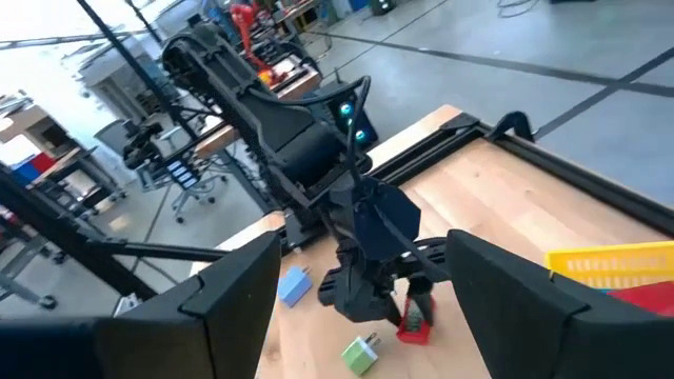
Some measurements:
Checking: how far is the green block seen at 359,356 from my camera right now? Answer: 407 mm
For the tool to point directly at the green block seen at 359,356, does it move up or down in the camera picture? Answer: down
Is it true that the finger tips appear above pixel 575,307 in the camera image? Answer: yes
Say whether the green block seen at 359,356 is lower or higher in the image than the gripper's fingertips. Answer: lower
